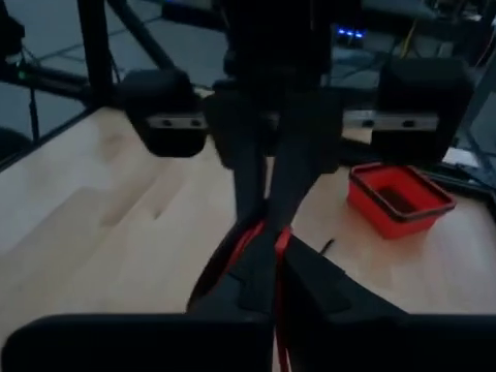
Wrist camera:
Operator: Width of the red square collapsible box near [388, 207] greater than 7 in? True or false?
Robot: False.
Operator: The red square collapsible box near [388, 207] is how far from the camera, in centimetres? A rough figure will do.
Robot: 44
